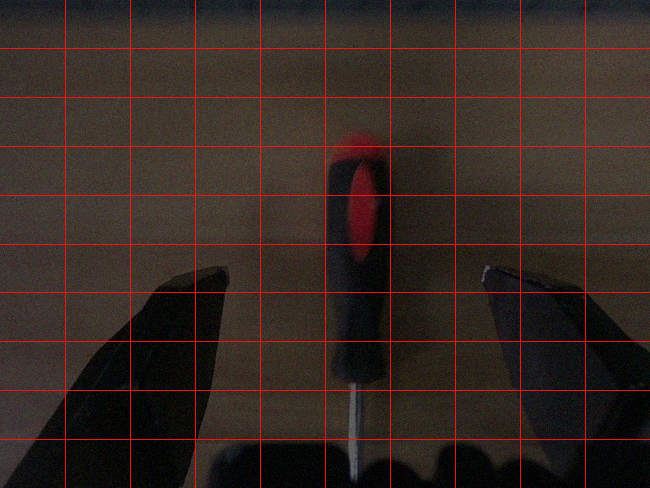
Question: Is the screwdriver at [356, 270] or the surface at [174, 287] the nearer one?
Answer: The surface at [174, 287].

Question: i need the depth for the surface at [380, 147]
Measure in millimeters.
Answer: Approx. 151mm.

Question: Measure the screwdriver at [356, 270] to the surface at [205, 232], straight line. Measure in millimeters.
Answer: Approx. 66mm.

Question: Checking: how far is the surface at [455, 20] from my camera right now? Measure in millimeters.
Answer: Approx. 180mm.

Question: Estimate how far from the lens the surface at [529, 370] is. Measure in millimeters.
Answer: Approx. 83mm.

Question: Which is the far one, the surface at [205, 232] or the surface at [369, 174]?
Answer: The surface at [205, 232].

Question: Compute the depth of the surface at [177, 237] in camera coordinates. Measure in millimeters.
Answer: Approx. 166mm.

